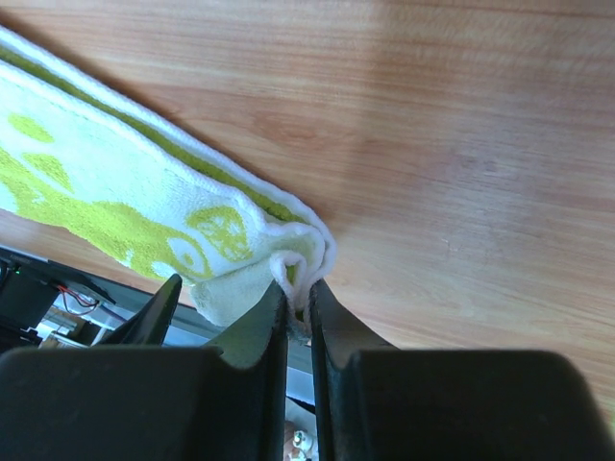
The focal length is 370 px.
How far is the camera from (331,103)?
0.287 feet

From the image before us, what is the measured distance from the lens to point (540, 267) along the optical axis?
0.11 m

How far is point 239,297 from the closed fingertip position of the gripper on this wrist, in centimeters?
4.0

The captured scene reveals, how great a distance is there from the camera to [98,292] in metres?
0.44

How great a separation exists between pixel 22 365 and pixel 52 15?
0.10m

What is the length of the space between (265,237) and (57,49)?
0.08 metres

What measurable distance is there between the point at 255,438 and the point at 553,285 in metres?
0.11

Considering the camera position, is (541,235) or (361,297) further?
(361,297)

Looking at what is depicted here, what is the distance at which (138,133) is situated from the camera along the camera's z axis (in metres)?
0.11

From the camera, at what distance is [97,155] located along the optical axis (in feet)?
0.42

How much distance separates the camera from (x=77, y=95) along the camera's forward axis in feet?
0.36

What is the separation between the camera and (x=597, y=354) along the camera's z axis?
15.3cm

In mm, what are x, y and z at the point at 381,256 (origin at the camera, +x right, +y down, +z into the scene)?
(30, 11, 144)

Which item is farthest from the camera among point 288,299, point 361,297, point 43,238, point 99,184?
point 43,238

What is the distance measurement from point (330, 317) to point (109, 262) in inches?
11.83

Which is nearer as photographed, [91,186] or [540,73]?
[540,73]

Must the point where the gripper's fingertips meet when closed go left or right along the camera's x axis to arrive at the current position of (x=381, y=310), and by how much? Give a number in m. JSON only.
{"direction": "right", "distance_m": 0.042}

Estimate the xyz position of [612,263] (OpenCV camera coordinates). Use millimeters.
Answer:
(86, 10, 102)

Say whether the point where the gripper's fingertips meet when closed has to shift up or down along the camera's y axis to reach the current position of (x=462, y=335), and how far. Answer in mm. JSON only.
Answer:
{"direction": "down", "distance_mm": 33}

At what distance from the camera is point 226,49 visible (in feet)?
0.28

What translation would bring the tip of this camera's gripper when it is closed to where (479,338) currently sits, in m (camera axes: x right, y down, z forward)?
(0.088, 0.034, 0.033)

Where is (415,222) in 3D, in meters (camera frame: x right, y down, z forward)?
(0.035, -0.002, 0.117)

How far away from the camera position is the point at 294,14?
0.07m

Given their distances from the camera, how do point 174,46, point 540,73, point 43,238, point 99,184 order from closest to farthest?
point 540,73, point 174,46, point 99,184, point 43,238

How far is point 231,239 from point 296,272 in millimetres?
28

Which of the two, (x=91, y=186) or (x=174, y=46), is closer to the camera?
(x=174, y=46)
